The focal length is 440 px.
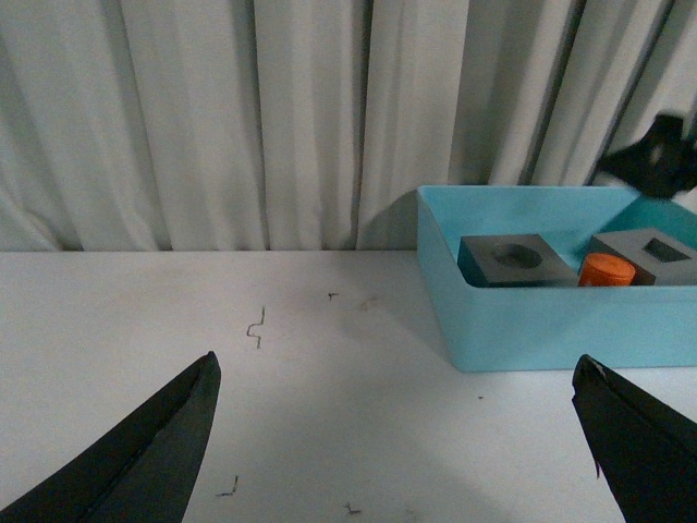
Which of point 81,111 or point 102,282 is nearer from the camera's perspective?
point 81,111

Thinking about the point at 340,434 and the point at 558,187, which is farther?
the point at 558,187

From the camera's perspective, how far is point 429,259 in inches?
20.20

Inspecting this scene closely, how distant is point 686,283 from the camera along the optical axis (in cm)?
43.1

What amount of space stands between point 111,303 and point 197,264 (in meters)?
0.12

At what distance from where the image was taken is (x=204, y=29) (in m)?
0.45

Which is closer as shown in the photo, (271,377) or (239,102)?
(271,377)

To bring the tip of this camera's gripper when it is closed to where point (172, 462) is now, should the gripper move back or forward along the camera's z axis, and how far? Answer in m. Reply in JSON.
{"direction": "back", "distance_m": 0.022}

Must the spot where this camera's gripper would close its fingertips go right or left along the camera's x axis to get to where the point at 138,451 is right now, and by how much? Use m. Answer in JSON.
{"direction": "left", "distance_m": 0.043}

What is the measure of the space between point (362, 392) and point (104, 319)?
0.30 m

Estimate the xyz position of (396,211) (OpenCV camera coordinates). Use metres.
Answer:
(0.065, -0.075, 0.581)

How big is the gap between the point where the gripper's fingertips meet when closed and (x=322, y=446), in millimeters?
278

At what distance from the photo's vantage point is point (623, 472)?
84 millimetres

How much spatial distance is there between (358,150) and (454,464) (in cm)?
36.3

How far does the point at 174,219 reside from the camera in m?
0.57

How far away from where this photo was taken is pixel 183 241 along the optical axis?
59.7cm

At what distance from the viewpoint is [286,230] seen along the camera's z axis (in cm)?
59.5

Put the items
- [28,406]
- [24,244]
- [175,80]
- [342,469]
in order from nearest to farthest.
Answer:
1. [342,469]
2. [28,406]
3. [175,80]
4. [24,244]

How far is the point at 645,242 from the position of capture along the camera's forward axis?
19.02 inches

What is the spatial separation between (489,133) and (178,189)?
39.6cm

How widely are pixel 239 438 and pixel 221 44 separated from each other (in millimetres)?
393

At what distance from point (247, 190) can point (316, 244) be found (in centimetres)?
12.1

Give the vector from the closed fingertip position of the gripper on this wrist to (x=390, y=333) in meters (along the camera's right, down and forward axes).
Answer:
(0.037, 0.050, 0.367)

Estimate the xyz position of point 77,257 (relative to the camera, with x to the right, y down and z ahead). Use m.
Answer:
(-0.371, -0.014, 0.592)

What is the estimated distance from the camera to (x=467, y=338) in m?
0.40

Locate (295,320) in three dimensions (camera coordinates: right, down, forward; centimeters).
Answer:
(-5.8, 5.9, 48.5)

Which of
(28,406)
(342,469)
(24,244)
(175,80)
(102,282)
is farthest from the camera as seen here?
(24,244)
